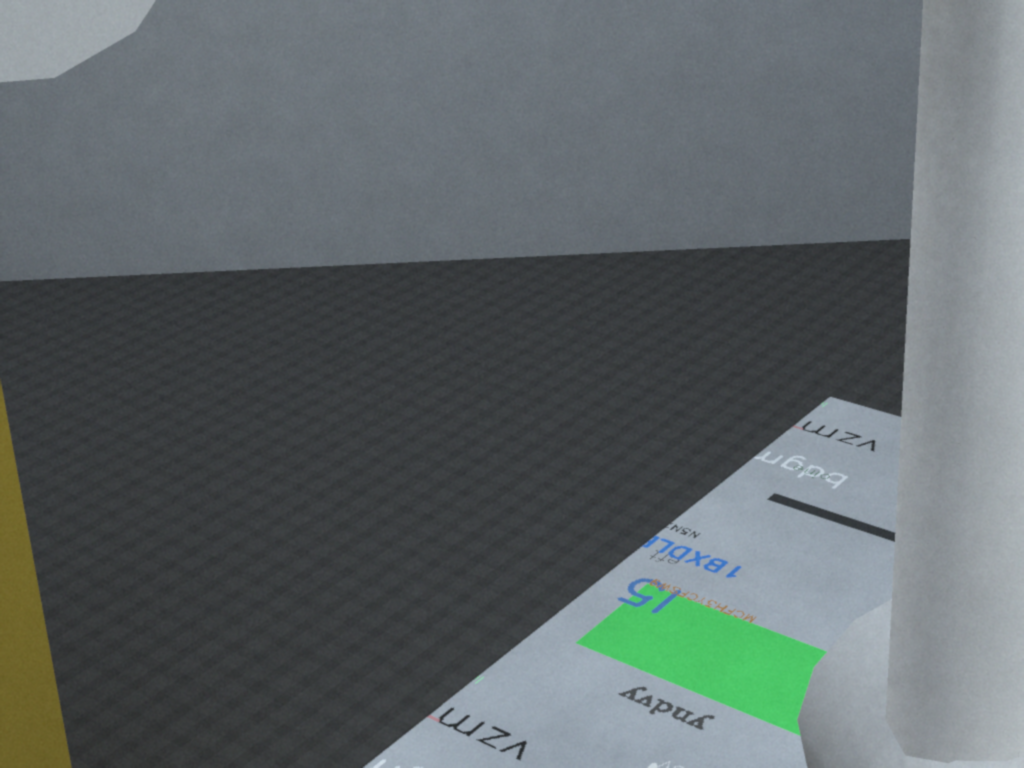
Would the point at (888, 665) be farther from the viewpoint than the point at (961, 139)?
Yep.

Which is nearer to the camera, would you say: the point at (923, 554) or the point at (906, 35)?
point at (923, 554)

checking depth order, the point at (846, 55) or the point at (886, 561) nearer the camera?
point at (886, 561)

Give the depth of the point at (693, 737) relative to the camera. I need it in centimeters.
75.5

